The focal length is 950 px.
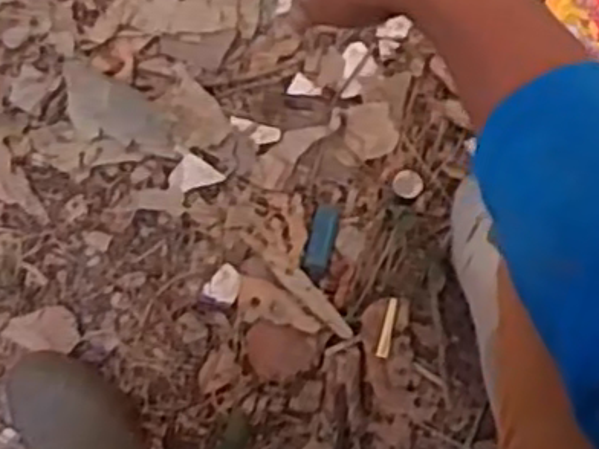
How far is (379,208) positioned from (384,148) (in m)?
0.060

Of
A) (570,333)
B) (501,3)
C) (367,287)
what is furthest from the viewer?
(367,287)

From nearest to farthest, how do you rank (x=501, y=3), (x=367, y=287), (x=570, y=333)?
(x=570, y=333), (x=501, y=3), (x=367, y=287)

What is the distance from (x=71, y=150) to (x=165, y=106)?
0.108 metres

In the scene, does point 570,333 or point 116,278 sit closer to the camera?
point 570,333

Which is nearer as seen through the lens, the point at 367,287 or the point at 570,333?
the point at 570,333

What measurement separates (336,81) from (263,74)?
0.250 ft

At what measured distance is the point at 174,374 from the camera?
0.936 meters

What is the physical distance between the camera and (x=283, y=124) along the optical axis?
3.149ft

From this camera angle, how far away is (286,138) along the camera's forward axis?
3.137 ft

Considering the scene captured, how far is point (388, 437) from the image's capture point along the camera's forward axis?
882 millimetres

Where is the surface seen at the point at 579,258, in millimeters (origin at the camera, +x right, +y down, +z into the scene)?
(107, 13, 360)

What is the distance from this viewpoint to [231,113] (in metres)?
0.965

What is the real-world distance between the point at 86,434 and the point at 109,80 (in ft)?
1.167

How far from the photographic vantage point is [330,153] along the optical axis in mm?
949

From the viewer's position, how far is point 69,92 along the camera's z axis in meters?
0.983

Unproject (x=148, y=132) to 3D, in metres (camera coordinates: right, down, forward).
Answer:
(-0.153, -0.094, 0.974)

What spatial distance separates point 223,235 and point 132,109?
0.533 ft

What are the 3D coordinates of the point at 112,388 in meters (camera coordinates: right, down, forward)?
(-0.178, 0.156, 0.904)

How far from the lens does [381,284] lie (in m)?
0.914

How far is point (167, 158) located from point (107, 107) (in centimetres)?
8.3

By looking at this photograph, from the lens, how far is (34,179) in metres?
0.977
